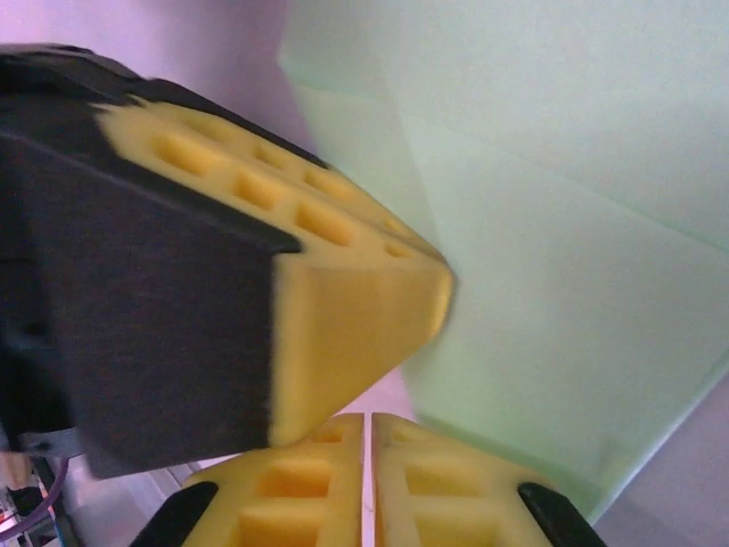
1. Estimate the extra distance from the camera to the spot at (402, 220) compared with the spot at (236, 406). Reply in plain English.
Taking the spot at (236, 406) as the reference, the spot at (402, 220) is farther away by 26 mm.
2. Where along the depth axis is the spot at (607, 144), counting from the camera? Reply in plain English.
The depth of the spot at (607, 144) is 63 mm.
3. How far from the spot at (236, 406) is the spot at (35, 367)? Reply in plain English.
A straight line from the spot at (35, 367) to the spot at (236, 406) would be 37 mm long.
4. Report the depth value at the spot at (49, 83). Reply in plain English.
The z-distance from the camera to the spot at (49, 83) is 70 mm.
